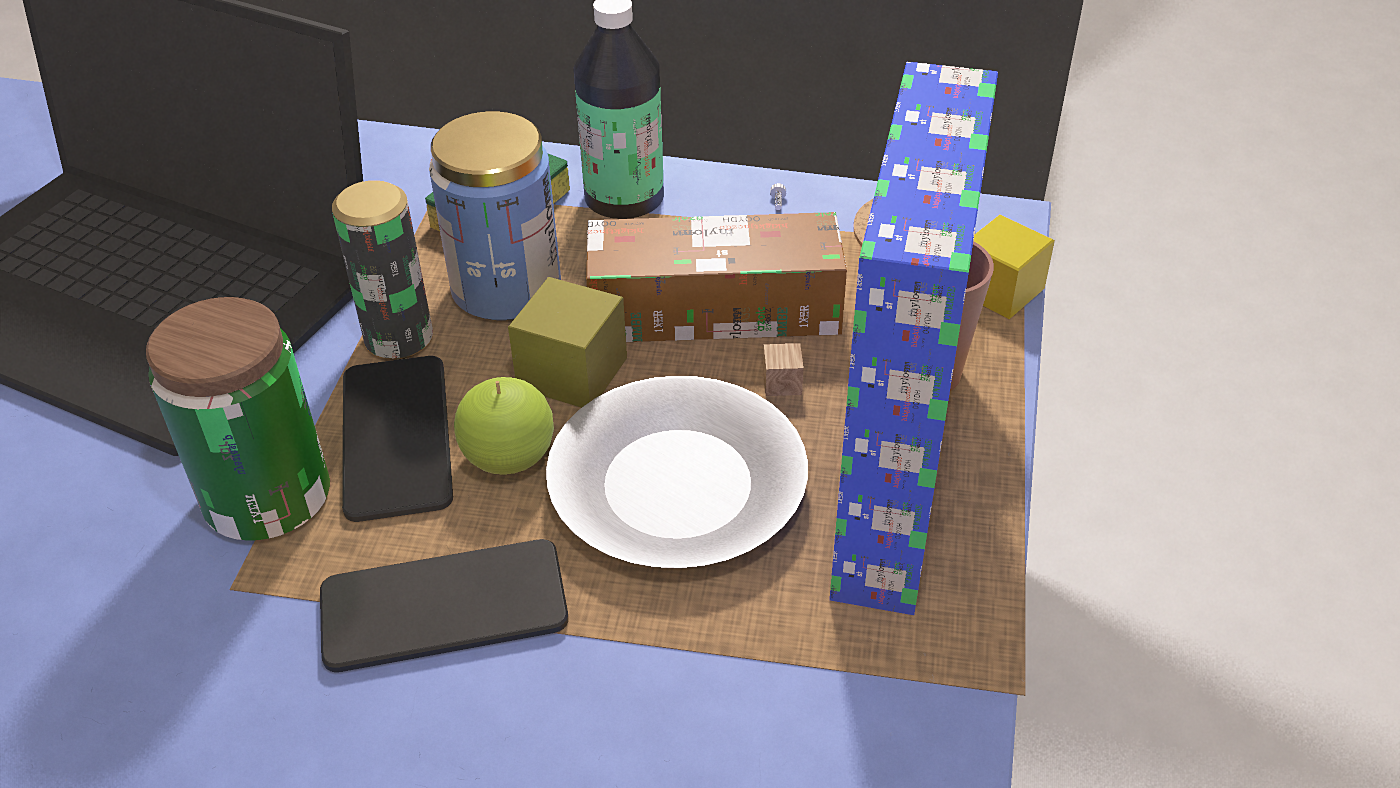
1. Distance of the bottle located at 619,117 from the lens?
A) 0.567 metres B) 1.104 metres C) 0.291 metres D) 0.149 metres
B
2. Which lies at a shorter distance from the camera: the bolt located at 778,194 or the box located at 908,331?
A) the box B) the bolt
A
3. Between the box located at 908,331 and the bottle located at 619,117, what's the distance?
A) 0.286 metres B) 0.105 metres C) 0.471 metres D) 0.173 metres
C
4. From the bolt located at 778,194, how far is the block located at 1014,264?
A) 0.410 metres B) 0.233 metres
B
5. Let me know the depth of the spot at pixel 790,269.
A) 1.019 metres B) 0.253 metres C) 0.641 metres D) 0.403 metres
A
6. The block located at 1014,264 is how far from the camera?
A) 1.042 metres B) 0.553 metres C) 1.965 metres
A
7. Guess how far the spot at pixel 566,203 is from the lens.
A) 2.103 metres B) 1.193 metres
B
